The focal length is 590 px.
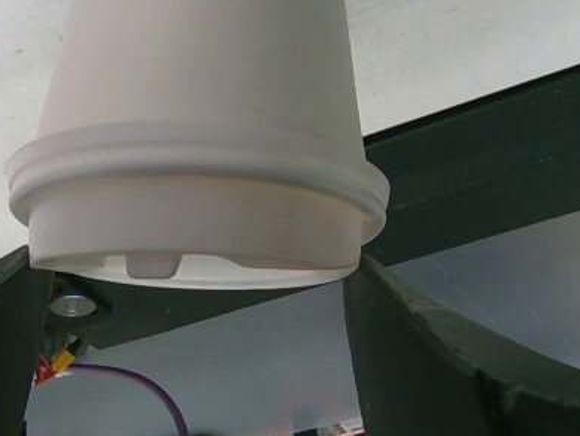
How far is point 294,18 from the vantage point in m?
0.118

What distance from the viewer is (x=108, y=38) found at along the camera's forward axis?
4.36 inches

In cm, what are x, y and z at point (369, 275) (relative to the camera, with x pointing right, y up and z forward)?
(1.6, -1.2, 12.8)

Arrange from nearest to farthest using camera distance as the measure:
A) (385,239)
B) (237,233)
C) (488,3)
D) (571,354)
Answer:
1. (237,233)
2. (488,3)
3. (385,239)
4. (571,354)

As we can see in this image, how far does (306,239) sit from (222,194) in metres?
0.017

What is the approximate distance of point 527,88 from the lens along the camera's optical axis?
0.300 metres

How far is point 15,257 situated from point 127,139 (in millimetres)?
53

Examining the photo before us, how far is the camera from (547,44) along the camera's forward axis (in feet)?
0.909

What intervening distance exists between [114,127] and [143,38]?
0.078 feet

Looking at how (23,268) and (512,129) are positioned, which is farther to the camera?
(512,129)

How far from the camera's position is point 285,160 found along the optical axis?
9.8cm

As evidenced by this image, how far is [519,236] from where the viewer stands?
0.424 meters

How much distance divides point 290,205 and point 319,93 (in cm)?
2.7

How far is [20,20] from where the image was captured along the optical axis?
21.1 cm

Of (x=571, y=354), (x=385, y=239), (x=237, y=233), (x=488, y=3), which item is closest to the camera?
(x=237, y=233)

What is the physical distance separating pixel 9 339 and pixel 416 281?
0.373 meters

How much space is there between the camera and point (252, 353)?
1.719ft

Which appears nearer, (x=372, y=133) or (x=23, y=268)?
(x=23, y=268)

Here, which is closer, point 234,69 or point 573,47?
point 234,69

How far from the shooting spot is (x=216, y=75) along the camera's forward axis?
105mm

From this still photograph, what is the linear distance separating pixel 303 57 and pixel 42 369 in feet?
1.240

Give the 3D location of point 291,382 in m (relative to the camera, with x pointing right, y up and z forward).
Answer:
(0.000, -0.166, 0.605)

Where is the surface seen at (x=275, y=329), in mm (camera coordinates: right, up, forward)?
(-13, -91, 488)
